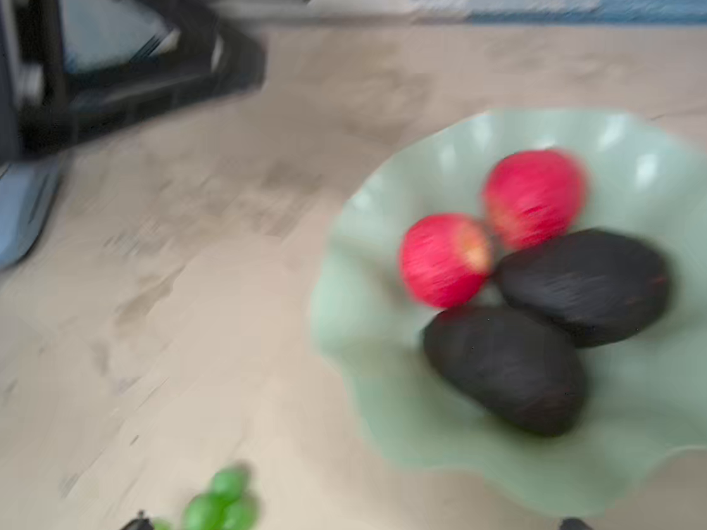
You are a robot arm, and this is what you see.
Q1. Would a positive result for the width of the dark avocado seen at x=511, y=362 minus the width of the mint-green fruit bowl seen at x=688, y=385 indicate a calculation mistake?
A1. yes

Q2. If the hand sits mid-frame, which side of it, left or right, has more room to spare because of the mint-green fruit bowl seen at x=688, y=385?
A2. left

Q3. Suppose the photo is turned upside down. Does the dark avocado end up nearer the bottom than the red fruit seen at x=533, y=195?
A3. no

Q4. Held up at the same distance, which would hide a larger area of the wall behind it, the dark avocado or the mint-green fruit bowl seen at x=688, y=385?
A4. the mint-green fruit bowl

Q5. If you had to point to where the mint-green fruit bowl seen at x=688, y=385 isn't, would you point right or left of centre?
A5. left

